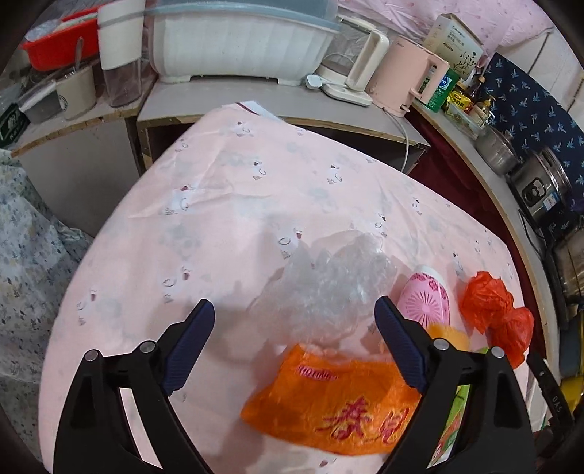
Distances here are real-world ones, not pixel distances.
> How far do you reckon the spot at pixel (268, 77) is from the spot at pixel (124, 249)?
Best guess: 17.7in.
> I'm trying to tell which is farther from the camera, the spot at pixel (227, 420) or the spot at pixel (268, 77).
The spot at pixel (268, 77) is further away.
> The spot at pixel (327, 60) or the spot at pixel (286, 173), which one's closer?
Should be the spot at pixel (286, 173).
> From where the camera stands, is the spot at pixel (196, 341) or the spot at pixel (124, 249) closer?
the spot at pixel (196, 341)
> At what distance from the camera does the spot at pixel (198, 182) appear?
Somewhere near 8.1in.
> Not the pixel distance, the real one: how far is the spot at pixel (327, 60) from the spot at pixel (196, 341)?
I get 24.6in.
